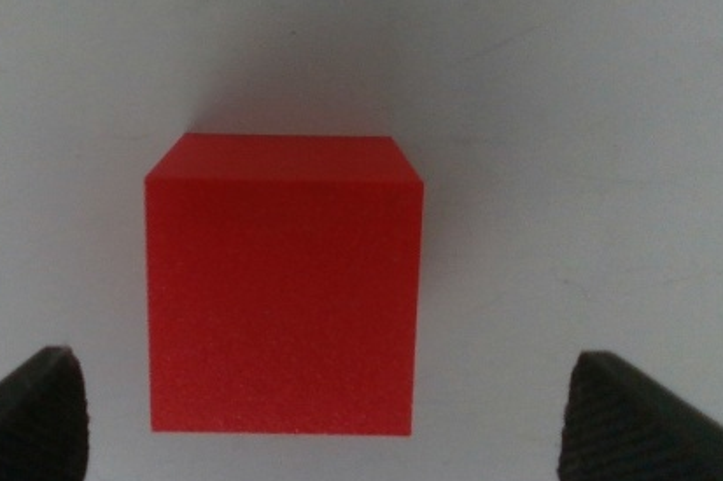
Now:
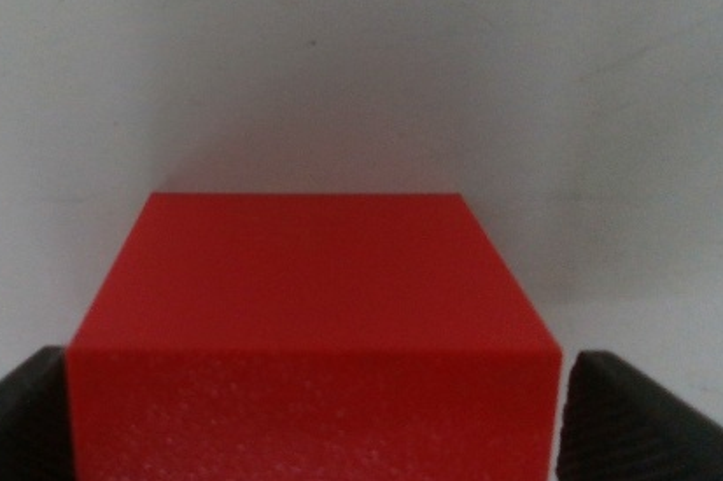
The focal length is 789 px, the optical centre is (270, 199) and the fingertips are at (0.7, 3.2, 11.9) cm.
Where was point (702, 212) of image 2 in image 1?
[555, 152]
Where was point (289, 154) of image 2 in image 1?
[278, 108]
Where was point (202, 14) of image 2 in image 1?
[222, 14]
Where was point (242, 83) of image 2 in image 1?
[247, 59]
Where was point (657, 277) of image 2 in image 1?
[527, 198]
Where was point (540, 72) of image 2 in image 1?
[440, 54]
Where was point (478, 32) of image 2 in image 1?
[399, 27]
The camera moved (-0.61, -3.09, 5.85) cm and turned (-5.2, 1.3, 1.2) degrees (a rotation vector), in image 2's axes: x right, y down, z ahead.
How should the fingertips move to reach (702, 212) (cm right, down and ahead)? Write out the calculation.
In image 1: (555, 152)
Lens distortion: small
Without the rotation = (555, 152) rotated by (5.2, -1.3, -1.2) degrees = (536, 74)
Shift in x = 536 − 702 = -166 px
Pixels from centre = 536 − 270 = 266 px
Depth = (focal length × move right − pixels from centre × move ahead) / shift = (789 × (-0.61) − 266 × 5.85) / (-166) = (-481.29 − 1556.1) / (-166) = -2037.39 / (-166) = 12.3 cm
Right of the camera = (x − centre x) × depth / focal length = (702 − 270) × 12.3 / 789 = 6.7 cm
Down from the camera = (y − centre y) × depth / focal length = (212 − 199) × 12.3 / 789 = 0.2 cm
Offset = (right, down, depth) − fingertips = (6.7, 0.2, 12.3) − (0.7, 3.2, 11.9) = (6.0, -3.0, 0.4) cm
Would closing now pinch that exact spot? no
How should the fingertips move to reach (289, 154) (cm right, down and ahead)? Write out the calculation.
In image 1: (278, 108)
Lens distortion: small
Without the rotation = (278, 108) rotated by (5.2, -1.3, -1.2) degrees = (257, 35)
Shift in y = 35 − 154 = -119 px
Pixels from centre = 35 − 199 = -164 px
Depth = (focal length × move down − pixels from centre × move ahead) / shift = (789 × (-3.09) − (-164) × 5.85) / (-119) = (-2438.01 − (-959.4)) / (-119) = -1478.61 / (-119) = 12.4 cm
Right of the camera = (x − centre x) × depth / focal length = (289 − 270) × 12.4 / 789 = 0.3 cm
Down from the camera = (y − centre y) × depth / focal length = (154 − 199) × 12.4 / 789 = -0.7 cm
Offset = (right, down, depth) − fingertips = (0.3, -0.7, 12.4) − (0.7, 3.2, 11.9) = (-0.4, -3.9, 0.5) cm
Would closing now pinch that exact spot? no
